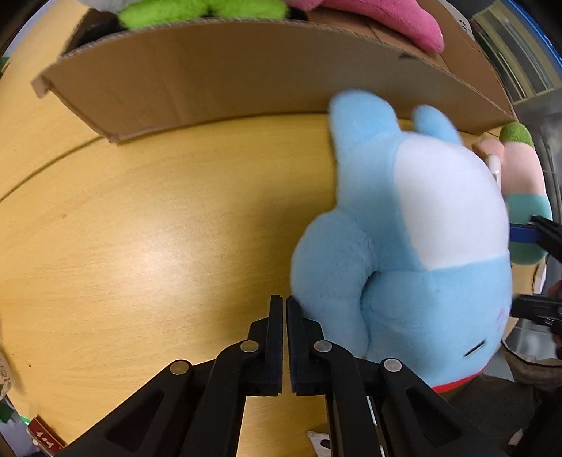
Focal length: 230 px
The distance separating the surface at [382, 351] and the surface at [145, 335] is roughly 161 millimeters.
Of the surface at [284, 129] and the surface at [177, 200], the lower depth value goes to the surface at [177, 200].
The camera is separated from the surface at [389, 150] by 102 millimeters.
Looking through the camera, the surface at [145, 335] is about 132 millimeters away.
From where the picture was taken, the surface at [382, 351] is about 97 millimeters away.
